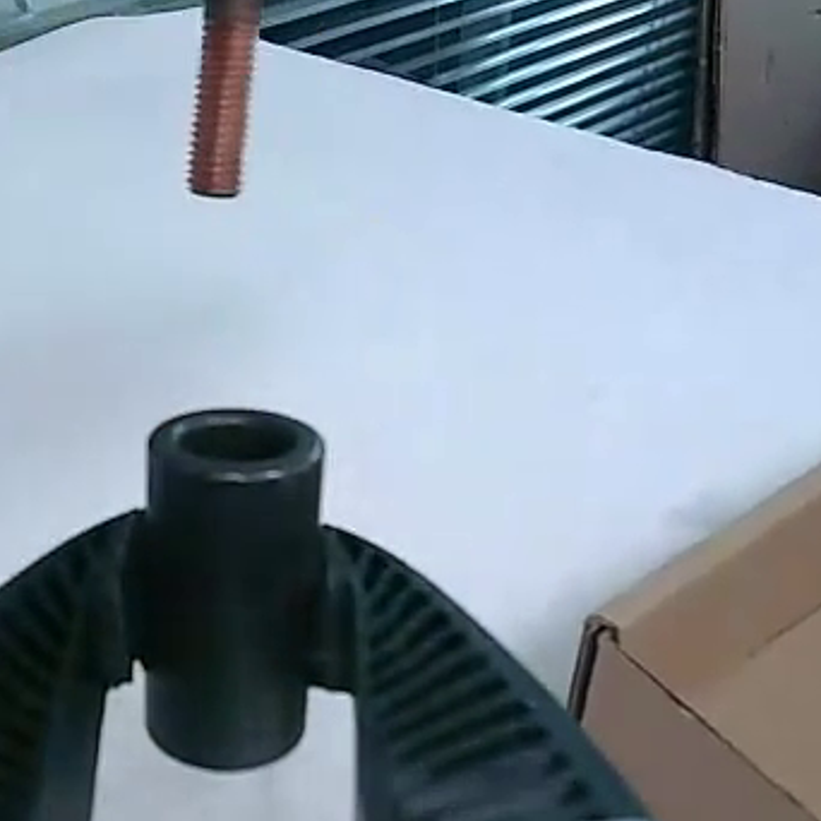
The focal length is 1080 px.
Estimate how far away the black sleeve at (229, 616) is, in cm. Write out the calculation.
Actual size: about 4.2 cm
Edge pixels: (229, 411), (229, 769)
Size in pixels = 769 - 411 = 358 px
Distance = focal length * actual size / size in pixels = 1080 * 4.2 / 358 = 12.7 cm
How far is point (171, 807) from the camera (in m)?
0.212
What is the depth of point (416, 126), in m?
0.502
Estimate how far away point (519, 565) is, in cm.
26.4
